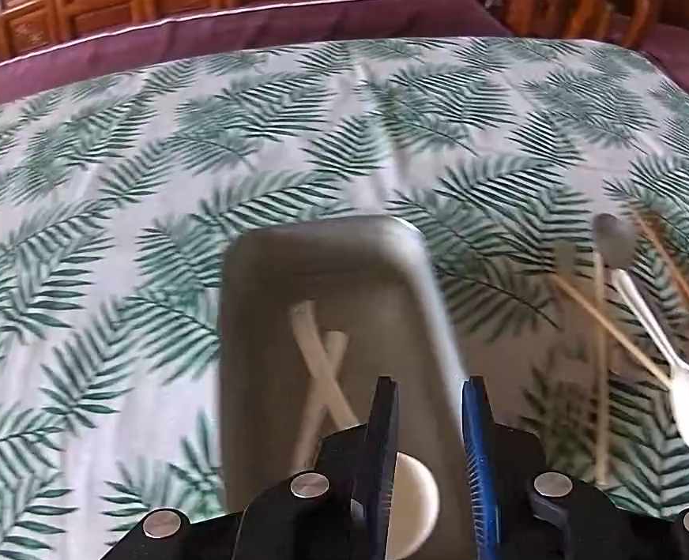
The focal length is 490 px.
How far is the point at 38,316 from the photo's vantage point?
0.326 m

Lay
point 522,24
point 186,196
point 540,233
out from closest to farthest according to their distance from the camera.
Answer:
1. point 540,233
2. point 186,196
3. point 522,24

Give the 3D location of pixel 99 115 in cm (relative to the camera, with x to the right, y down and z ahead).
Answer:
(-30.8, -19.5, 52.1)

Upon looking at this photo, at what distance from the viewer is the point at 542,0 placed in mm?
823

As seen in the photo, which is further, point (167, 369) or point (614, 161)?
point (614, 161)

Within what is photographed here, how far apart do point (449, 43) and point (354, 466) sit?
65.9 centimetres

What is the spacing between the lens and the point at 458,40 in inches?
24.50

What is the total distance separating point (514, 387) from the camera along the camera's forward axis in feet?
0.916

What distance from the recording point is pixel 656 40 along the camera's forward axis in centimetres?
95.3

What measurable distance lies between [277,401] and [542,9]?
947 millimetres

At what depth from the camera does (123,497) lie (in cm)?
24.1

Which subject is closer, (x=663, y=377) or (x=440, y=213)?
(x=663, y=377)

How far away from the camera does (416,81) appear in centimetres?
53.5

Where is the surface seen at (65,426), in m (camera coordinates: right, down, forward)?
(-0.185, 0.093, 0.268)

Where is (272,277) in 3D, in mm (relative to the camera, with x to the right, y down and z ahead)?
(-48, -1, 321)

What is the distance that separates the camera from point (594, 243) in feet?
1.120

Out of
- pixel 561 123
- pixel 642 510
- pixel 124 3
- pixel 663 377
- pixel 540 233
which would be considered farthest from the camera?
pixel 124 3

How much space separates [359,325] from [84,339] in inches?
7.80

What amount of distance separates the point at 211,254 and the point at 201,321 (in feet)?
0.198

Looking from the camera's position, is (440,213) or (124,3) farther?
(124,3)

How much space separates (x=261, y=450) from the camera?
0.258m

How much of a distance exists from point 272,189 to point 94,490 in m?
0.274

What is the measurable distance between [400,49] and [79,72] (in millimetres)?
742
